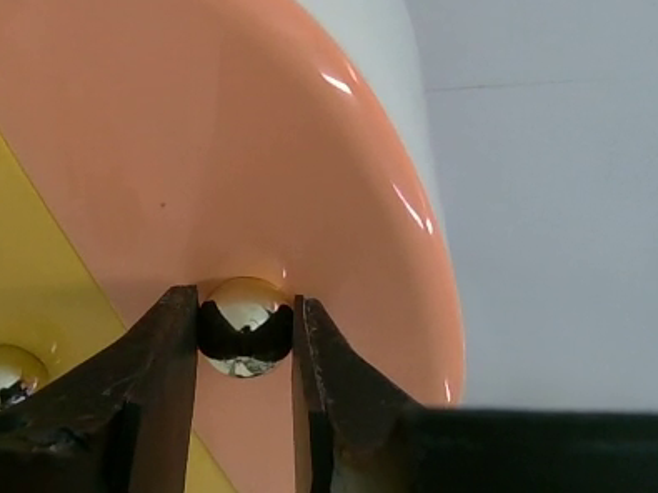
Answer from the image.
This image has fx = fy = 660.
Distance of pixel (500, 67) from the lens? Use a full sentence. As far as I can tell, pixel (500, 67) is 45 cm from the camera.
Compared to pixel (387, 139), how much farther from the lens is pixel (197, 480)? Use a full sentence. Pixel (197, 480) is more remote from the camera than pixel (387, 139) by 6 cm.
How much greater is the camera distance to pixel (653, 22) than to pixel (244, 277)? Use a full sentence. Subtracting the depth of pixel (244, 277) from that of pixel (653, 22) gives 27 cm.
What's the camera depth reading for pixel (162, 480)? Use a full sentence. Pixel (162, 480) sits 10 cm from the camera.
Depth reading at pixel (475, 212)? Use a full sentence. Relative to the camera, pixel (475, 212) sits at a depth of 51 cm.
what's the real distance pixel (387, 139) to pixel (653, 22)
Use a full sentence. The segment joining pixel (387, 139) and pixel (653, 22) has a length of 37 cm.
